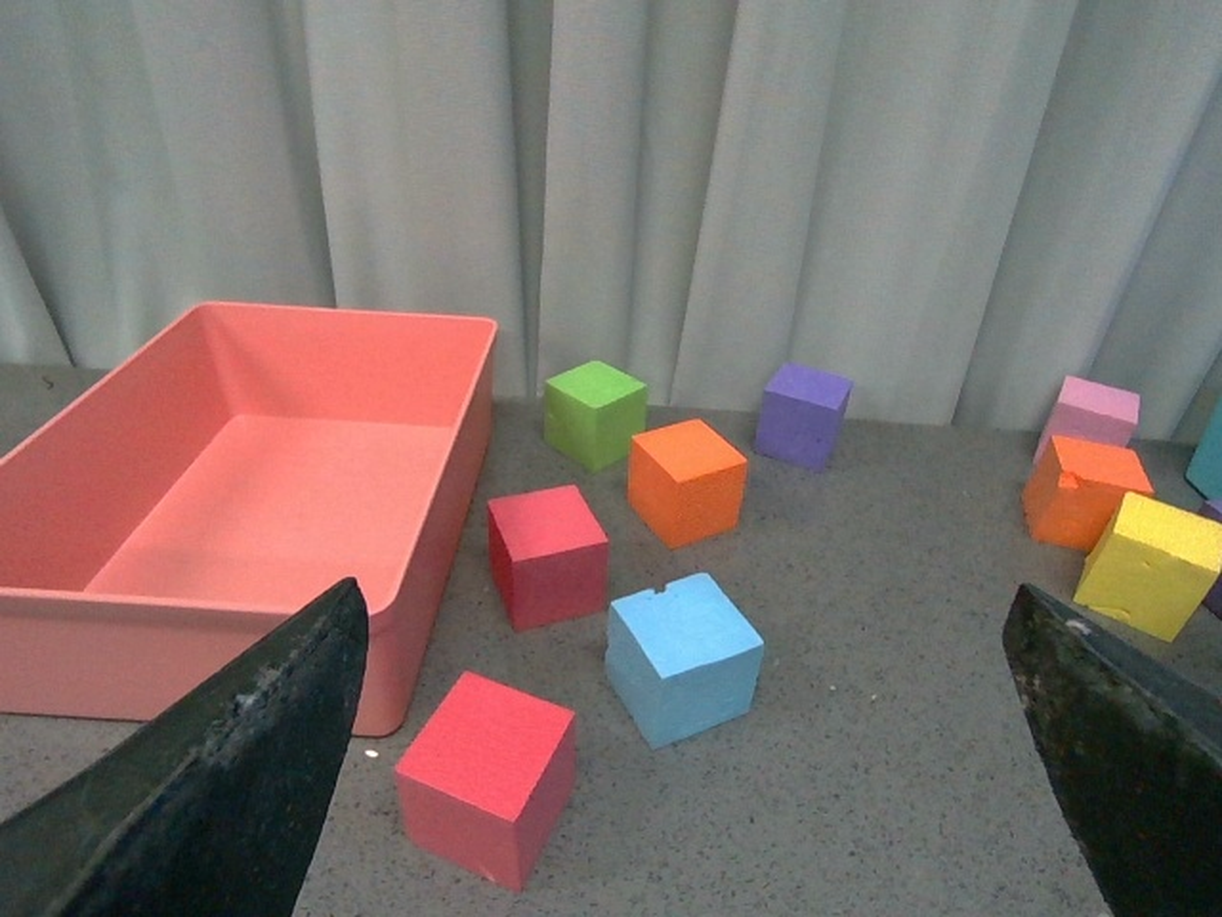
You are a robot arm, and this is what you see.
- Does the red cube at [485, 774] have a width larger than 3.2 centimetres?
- Yes
